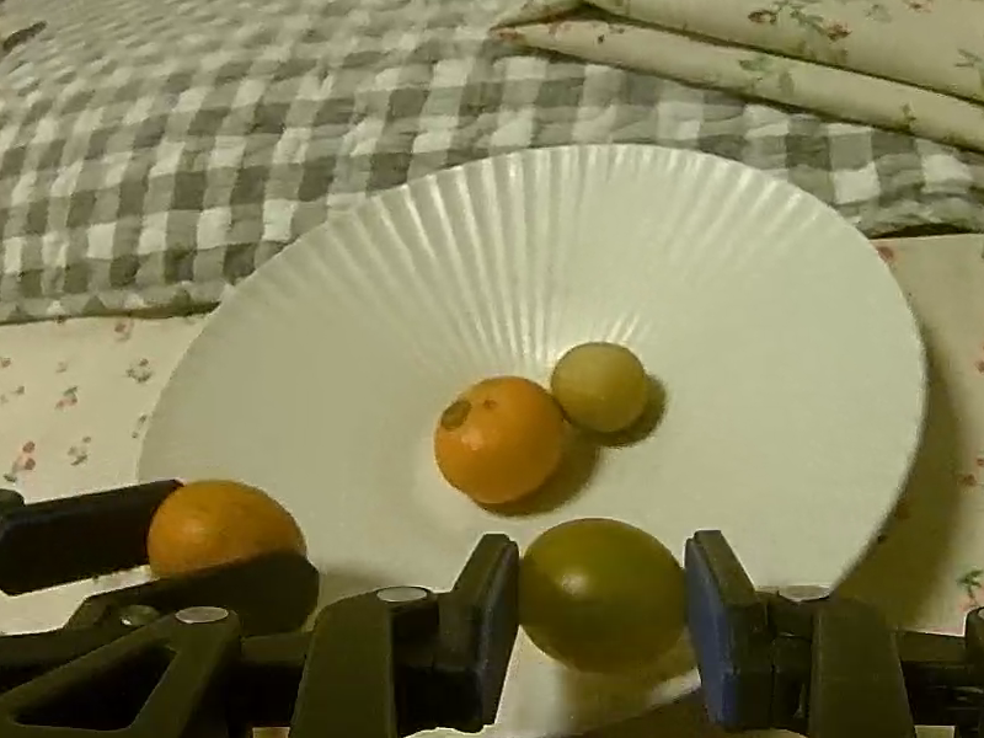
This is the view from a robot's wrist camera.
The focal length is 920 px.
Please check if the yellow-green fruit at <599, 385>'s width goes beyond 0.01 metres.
Yes
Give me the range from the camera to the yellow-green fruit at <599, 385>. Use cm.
Around 24.8 centimetres
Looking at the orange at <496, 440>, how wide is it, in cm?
Around 3.6 centimetres
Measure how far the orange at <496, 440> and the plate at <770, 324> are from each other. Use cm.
Around 8.2 centimetres
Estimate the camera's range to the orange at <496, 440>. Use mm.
Around 235 millimetres
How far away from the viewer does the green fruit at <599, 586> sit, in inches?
Around 5.2 inches
